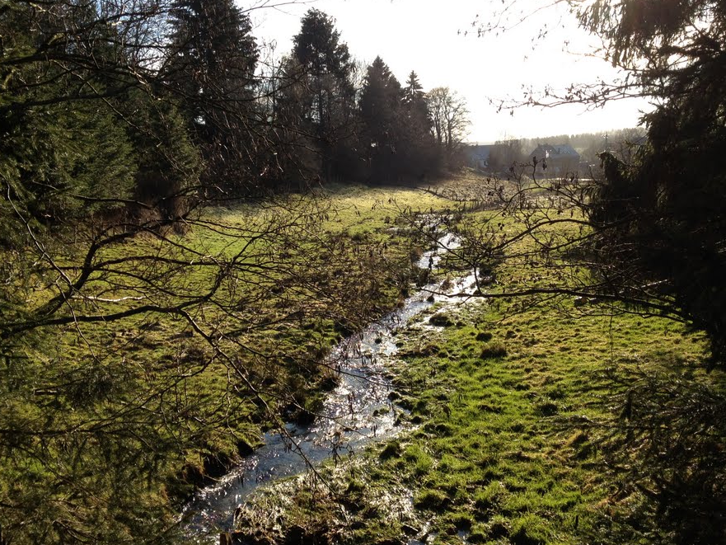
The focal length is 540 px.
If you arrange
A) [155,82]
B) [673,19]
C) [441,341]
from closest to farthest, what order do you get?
[155,82] < [673,19] < [441,341]

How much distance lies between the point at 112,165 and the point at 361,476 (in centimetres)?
1071

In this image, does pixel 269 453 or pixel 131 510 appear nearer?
pixel 131 510

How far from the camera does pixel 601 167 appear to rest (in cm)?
526

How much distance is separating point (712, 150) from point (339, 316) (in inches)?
117

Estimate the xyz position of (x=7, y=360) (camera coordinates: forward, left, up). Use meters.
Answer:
(3.54, 2.38, -0.59)

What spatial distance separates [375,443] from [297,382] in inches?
192

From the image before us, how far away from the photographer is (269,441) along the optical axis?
29.4 feet

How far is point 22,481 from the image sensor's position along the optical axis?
4.15m

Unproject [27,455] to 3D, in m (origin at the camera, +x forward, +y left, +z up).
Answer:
(3.96, 2.51, -1.37)

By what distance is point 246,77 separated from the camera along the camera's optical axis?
4028 mm

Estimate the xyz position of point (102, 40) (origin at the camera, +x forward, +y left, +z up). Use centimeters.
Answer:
(359, 176, 157)

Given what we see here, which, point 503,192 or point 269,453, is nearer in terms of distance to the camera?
point 503,192

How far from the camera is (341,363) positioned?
5.17m

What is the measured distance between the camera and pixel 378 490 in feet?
25.2

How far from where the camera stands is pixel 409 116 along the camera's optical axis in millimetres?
8250

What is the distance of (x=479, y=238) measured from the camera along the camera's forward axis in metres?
4.75

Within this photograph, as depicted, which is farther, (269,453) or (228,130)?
(269,453)

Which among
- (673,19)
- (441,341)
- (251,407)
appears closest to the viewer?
(673,19)

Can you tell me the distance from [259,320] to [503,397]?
6.85m

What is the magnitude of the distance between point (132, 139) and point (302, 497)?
5.11 metres

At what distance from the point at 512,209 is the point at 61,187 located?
3.56 m

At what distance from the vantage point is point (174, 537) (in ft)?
13.4
